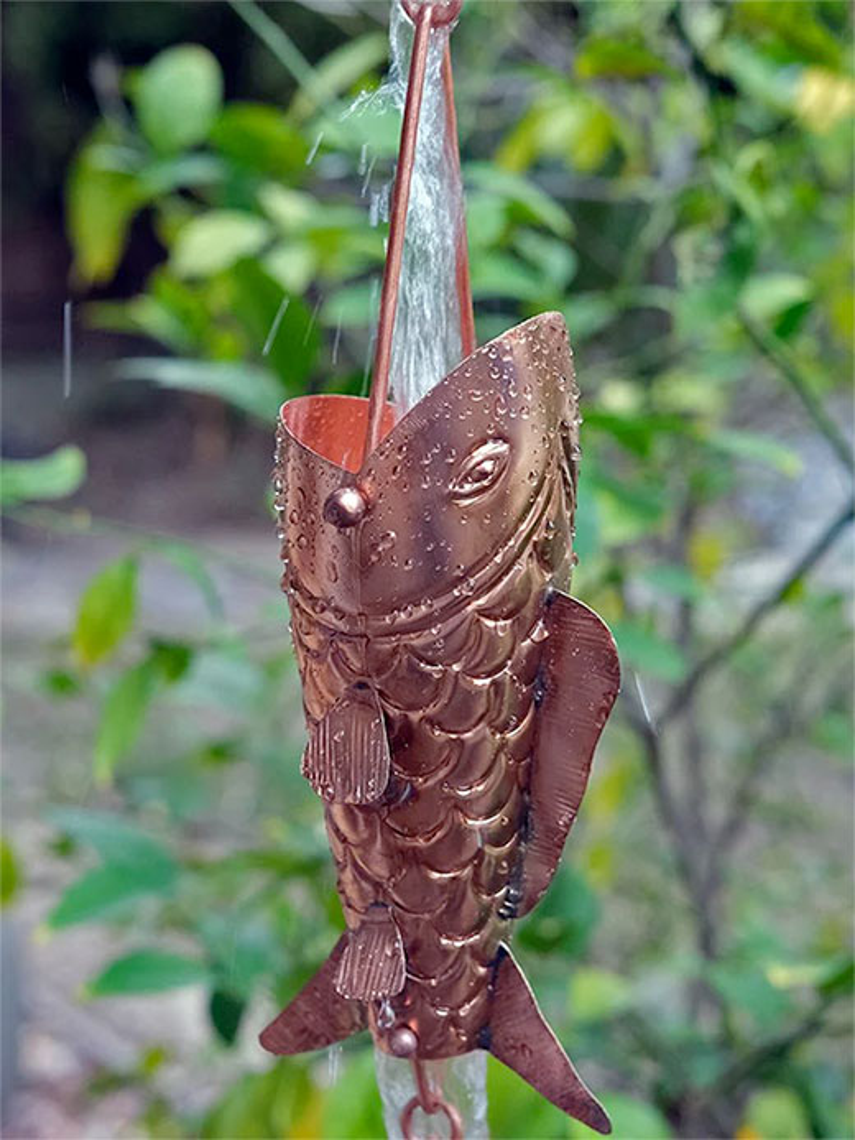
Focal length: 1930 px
To grasp the copper fish sculpture at pixel (446, 695), the gripper must open about 63 mm.
At full length, the fish tail fin at pixel (536, 1047) measures close to 46 mm.
Measured from the camera, the copper fish sculpture at pixel (446, 695) is 398 mm away.
The longest side of the fish head at pixel (472, 474) is approximately 67 mm.
